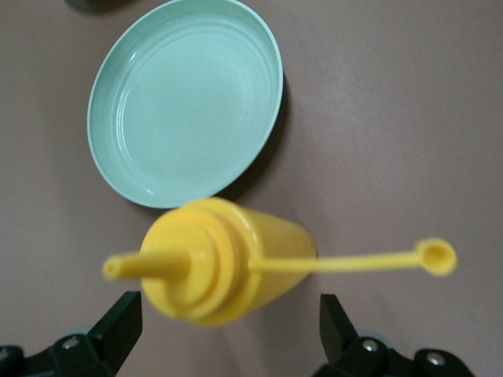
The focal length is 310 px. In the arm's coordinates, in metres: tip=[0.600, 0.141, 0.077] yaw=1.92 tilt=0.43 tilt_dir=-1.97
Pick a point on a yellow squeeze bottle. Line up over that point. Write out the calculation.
Yellow squeeze bottle: at (215, 258)
Going straight down, the gripper lands at: (233, 300)
Gap right in the picture ≈ 0.017 m, after correcting for the viewing angle (in raw pixels, the point is left of the landing spot)
Gap up in the picture ≈ 0.025 m
Picture right, in the arm's axes = (cos(yaw), sin(yaw)) = (cos(1.92), sin(1.92)) = (-0.342, 0.940)
Picture up, in the arm's axes = (-sin(yaw), cos(yaw)) = (-0.940, -0.342)
Move = gap right × picture right + gap up × picture up = 0.017 × (-0.342, 0.940) + 0.025 × (-0.940, -0.342) = (-0.029, 0.007) m
Target = tip + move = (0.600, 0.141) + (-0.029, 0.007) = (0.571, 0.148) m
Length of the move = √((-0.029)² + 0.007²) = 0.030 m
Lined up already (within 0.02 m)? 0.030 ≥ 0.02, so no
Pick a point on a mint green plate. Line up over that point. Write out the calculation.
Mint green plate: at (185, 98)
Going straight down, the gripper lands at: (233, 300)
Gap right in the picture ≈ -0.080 m
Gap up in the picture ≈ 0.168 m
Picture right, in the arm's axes = (cos(yaw), sin(yaw)) = (cos(1.92), sin(1.92)) = (-0.342, 0.940)
Picture up, in the arm's axes = (-sin(yaw), cos(yaw)) = (-0.940, -0.342)
Move = gap right × picture right + gap up × picture up = -0.080 × (-0.342, 0.940) + 0.168 × (-0.940, -0.342) = (-0.131, -0.133) m
Target = tip + move = (0.600, 0.141) + (-0.131, -0.133) = (0.469, 0.008) m
Length of the move = √((-0.131)² + (-0.133)²) = 0.187 m
Lined up already (within 0.02 m)? 0.187 ≥ 0.02, so no
